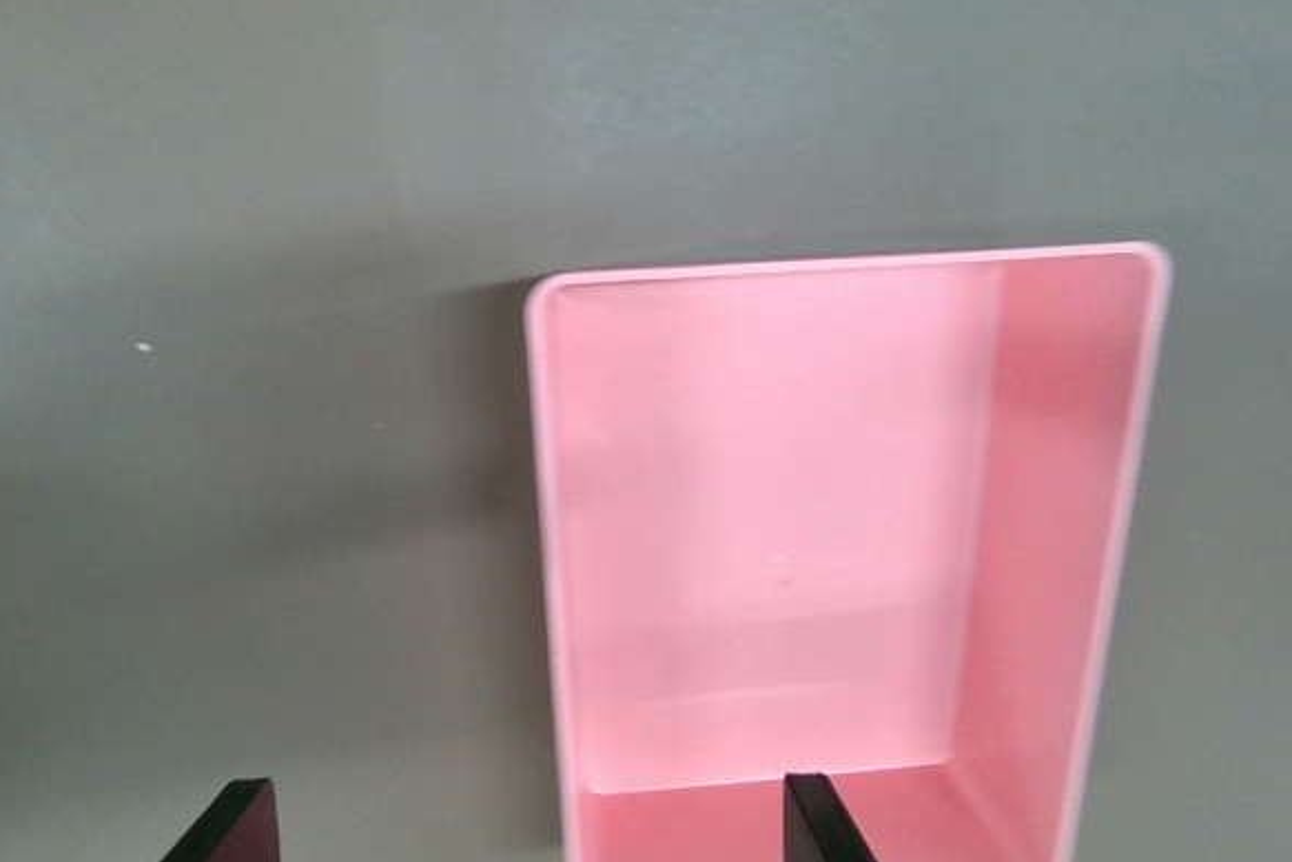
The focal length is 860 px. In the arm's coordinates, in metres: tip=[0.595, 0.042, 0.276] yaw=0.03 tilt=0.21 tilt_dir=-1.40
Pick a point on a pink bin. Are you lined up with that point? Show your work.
Pink bin: at (836, 484)
Spot straight below the gripper: (540, 479)
Offset right in the picture ≈ 0.152 m
Offset up in the picture ≈ -0.038 m
Picture right, in the arm's axes = (cos(yaw), sin(yaw)) = (cos(0.03), sin(0.03)) = (1.000, 0.030)
Picture up, in the arm's axes = (-sin(yaw), cos(yaw)) = (-0.030, 1.000)
Move = offset right × picture right + offset up × picture up = 0.152 × (1.000, 0.030) + (-0.038) × (-0.030, 1.000) = (0.153, -0.033) m
Goal = tip + move = (0.595, 0.042) + (0.153, -0.033) = (0.748, 0.009) m
Length of the move = √(0.153² + (-0.033)²) = 0.157 m
Lined up (within 0.02 m)? 0.157 ≥ 0.02, so no
